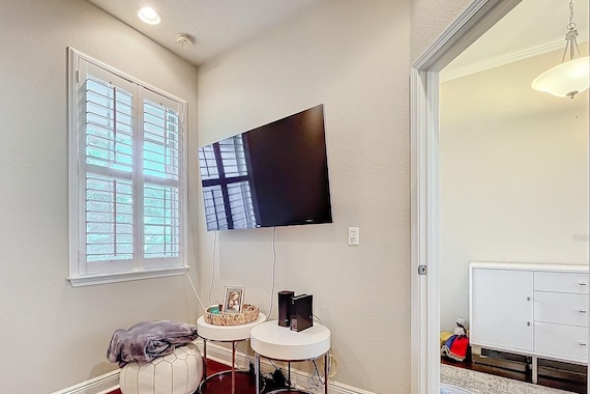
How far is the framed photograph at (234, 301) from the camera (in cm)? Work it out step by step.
Edge pixels: (232, 286), (232, 313)
True size ~ 20.0 cm
Apparent size = 313 - 286 = 27 px
Focal length ~ 290 px
Distance = focal length * true size / apparent size = 290 * 20.0 / 27 = 214.8 cm
